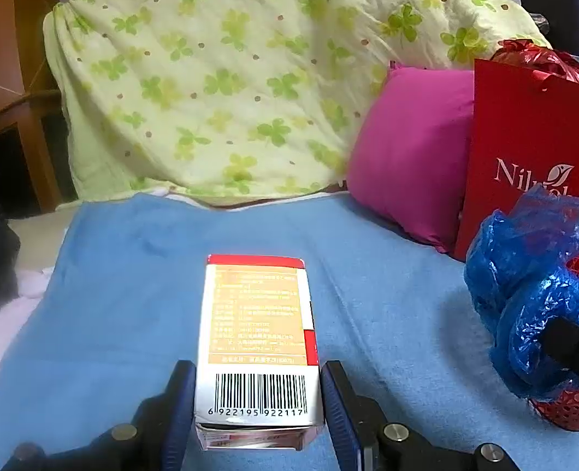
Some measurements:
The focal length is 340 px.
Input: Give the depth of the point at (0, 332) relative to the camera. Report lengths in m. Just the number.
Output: 0.436
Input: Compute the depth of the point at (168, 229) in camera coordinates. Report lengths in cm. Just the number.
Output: 68.7
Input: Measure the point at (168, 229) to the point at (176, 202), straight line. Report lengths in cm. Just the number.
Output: 10.2
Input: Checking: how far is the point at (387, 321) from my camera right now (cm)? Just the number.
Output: 41.2
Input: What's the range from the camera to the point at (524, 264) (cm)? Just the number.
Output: 12.4
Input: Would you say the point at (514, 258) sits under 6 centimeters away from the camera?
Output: no
